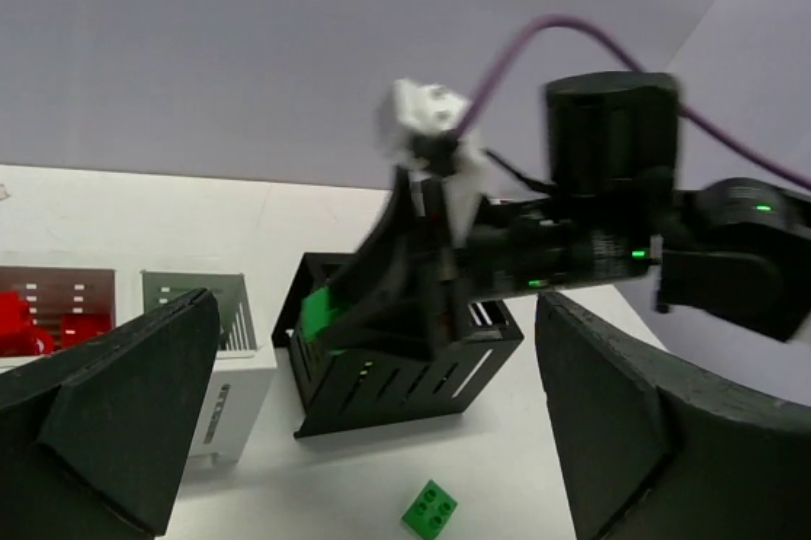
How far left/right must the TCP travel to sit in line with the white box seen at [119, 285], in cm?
Lining my fingers up with the white box seen at [119, 285] takes a sideways move of 18.7 centimetres to the left.
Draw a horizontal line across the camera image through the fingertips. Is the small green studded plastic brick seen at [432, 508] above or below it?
The small green studded plastic brick seen at [432, 508] appears below the fingertips in the camera image.
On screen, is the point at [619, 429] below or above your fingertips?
In the image, the point at [619, 429] is below the fingertips.
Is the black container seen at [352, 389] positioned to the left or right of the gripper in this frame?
Relative to the end effector, the black container seen at [352, 389] falls on the left.
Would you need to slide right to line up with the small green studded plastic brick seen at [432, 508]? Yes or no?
Yes
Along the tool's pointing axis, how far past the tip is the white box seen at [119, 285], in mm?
For the fingertips to be even with the white box seen at [119, 285], the arm must advance 143 millimetres.
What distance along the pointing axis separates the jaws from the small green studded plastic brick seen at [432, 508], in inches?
In the gripper's forward direction, the gap from the tips to the small green studded plastic brick seen at [432, 508] measures 1.9 inches.
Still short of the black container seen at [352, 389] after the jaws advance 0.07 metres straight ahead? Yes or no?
Yes
